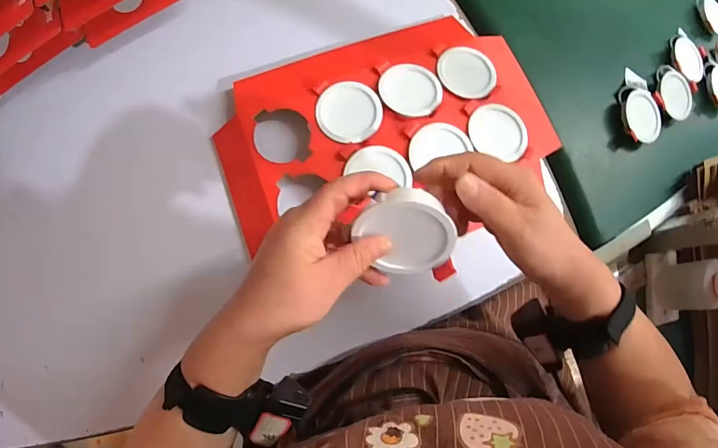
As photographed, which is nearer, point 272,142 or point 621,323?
point 621,323

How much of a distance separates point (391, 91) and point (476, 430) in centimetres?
36.6

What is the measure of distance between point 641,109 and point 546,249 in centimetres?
39.1

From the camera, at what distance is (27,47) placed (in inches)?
15.45

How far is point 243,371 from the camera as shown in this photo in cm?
28.5

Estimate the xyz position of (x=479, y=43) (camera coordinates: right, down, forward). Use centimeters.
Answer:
(16.1, -22.6, 51.1)

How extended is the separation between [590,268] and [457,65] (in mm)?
306

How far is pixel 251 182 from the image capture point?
18.40 inches

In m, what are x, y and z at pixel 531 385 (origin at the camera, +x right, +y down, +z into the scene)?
(0.172, 0.157, 0.380)

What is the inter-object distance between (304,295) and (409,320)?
0.234 metres

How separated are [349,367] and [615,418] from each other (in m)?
0.250

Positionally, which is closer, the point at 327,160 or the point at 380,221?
the point at 380,221

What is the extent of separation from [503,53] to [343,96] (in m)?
0.225

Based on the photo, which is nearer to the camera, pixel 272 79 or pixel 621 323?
pixel 621 323

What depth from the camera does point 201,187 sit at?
0.493 metres

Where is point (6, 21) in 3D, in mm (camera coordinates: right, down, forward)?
(-388, -225, 327)

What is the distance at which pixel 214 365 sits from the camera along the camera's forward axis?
0.272m

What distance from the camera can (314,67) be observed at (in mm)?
492

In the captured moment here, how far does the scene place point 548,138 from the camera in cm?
49.7

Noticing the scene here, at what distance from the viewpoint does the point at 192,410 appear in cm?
27.1

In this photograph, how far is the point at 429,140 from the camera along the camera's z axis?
474 mm
